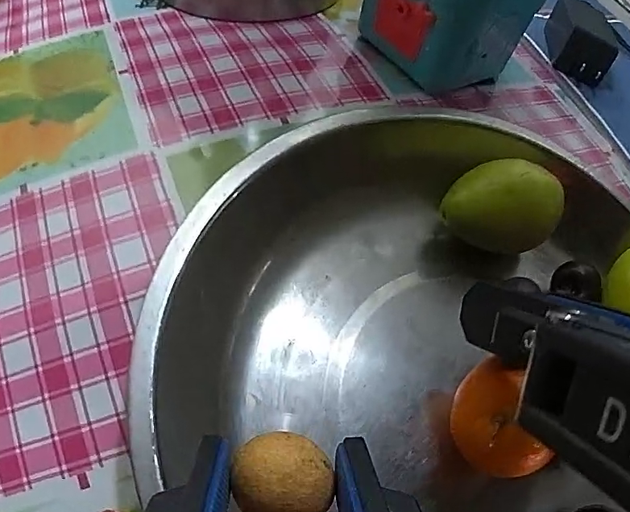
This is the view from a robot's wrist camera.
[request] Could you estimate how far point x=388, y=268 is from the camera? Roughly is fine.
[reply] About 8 inches from the camera.
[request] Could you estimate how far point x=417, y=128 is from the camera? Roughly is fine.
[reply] About 8 inches from the camera.
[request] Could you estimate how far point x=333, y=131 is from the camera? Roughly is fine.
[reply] About 8 inches from the camera.
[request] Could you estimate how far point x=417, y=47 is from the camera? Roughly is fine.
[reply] About 10 inches from the camera.
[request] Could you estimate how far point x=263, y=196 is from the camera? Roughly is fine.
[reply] About 7 inches from the camera.
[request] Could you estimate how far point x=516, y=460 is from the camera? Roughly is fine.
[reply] About 5 inches from the camera.
